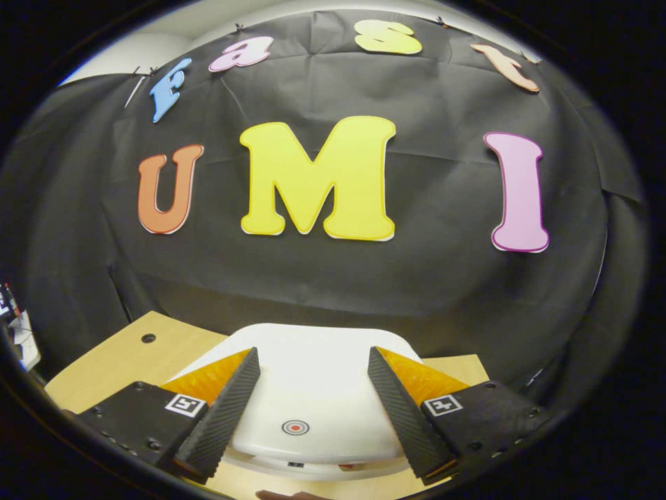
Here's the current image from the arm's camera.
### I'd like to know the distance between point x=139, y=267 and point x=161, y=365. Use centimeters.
About 40.4 centimetres

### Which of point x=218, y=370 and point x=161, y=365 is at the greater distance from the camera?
Point x=161, y=365

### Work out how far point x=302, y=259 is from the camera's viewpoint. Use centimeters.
About 48.2 centimetres

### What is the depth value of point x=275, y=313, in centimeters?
About 52.1 centimetres

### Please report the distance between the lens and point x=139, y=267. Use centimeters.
About 54.9 centimetres

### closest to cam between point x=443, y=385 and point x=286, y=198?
Point x=443, y=385

